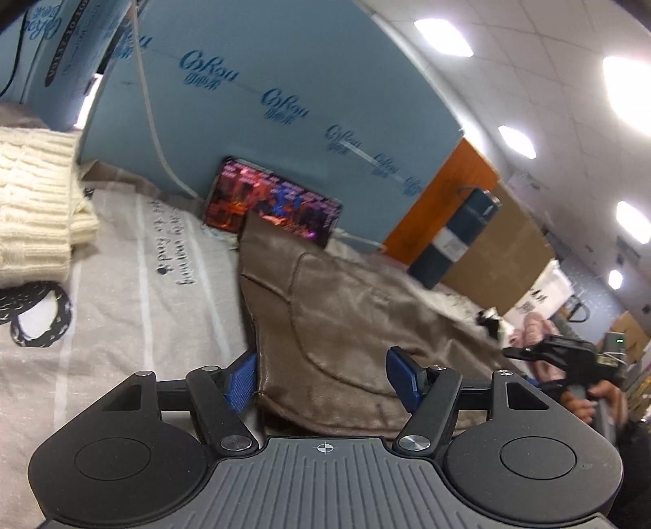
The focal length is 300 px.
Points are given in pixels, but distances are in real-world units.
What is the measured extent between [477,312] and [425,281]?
0.180 metres

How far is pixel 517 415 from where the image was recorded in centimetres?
6.3

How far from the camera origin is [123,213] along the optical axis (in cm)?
19.0

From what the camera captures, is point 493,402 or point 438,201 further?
point 438,201

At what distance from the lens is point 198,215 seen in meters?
0.261

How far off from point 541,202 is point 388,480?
637.2 centimetres

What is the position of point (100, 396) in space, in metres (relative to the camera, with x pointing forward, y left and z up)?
(0.100, 0.101, -0.052)

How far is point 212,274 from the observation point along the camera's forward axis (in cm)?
21.0

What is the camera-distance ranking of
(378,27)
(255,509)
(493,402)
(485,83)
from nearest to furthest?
(255,509)
(493,402)
(378,27)
(485,83)

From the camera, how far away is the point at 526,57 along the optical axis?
1.758 m

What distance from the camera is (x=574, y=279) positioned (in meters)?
4.685

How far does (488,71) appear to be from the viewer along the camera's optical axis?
2.555m

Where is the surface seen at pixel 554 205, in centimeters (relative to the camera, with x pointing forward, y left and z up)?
(443.4, -430.0, 141.2)

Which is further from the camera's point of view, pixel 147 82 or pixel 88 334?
pixel 147 82

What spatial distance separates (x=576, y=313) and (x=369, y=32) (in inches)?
133.15

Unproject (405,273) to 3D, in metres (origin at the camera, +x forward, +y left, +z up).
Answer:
(0.559, -0.147, 0.013)

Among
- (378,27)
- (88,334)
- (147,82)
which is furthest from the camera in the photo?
(378,27)

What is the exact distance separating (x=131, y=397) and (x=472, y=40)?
3.638 meters

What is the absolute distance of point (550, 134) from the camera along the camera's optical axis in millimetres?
2679

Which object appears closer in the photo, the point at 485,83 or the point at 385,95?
the point at 385,95

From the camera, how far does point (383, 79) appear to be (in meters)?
0.283

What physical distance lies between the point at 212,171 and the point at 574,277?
6816mm

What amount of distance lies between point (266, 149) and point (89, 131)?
6.83 inches
